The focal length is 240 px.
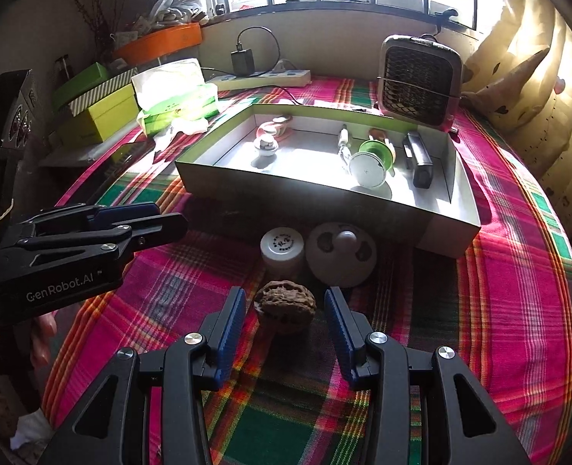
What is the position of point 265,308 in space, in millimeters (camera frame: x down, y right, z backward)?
(36, -10, -108)

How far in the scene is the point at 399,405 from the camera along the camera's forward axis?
45 millimetres

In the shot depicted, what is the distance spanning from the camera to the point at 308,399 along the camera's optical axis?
99 mm

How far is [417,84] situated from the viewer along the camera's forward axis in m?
0.228

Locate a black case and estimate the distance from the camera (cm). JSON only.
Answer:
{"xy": [419, 161], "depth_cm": 17.9}

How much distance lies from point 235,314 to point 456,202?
19.3 centimetres

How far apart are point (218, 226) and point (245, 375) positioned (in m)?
0.115

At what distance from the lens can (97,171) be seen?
0.884ft

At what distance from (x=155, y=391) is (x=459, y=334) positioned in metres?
0.190

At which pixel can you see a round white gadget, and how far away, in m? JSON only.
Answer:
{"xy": [341, 258], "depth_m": 0.134}

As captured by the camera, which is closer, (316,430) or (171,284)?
(316,430)

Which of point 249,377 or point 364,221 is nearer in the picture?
point 249,377

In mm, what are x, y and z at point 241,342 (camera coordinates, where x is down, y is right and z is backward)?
(63, -25, -122)

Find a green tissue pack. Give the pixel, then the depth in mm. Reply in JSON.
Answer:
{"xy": [177, 96], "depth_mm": 331}

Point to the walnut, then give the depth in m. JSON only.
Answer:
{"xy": [285, 312], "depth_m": 0.105}

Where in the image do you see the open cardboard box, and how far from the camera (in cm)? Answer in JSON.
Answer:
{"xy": [304, 191], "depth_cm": 15.4}

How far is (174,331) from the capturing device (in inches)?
5.02

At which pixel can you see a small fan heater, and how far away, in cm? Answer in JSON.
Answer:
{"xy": [419, 80], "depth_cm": 22.1}

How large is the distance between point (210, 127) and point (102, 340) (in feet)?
1.001

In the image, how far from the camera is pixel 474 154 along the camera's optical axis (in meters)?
0.238

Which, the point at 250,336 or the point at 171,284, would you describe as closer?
the point at 250,336

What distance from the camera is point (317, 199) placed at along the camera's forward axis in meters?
0.155

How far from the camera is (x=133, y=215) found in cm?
15.0
